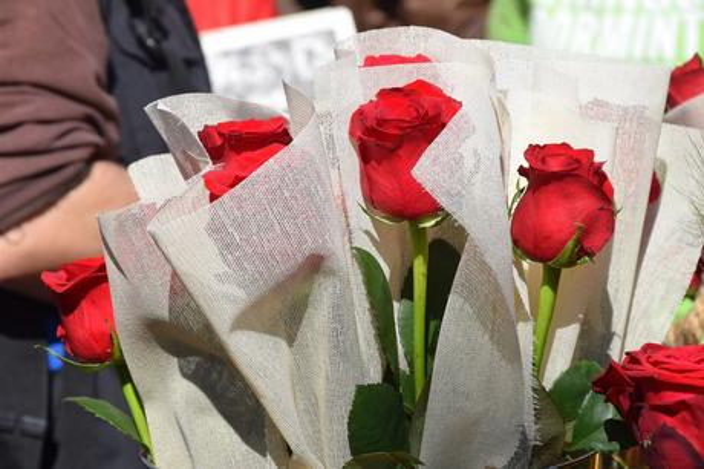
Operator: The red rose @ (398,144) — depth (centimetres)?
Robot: 84.1
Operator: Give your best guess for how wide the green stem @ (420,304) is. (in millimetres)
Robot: 5
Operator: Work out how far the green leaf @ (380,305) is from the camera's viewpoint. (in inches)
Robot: 34.7
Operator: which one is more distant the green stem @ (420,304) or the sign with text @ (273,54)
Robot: sign with text
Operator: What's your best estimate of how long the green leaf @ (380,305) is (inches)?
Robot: 2.6
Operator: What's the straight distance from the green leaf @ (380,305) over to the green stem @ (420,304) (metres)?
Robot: 0.020
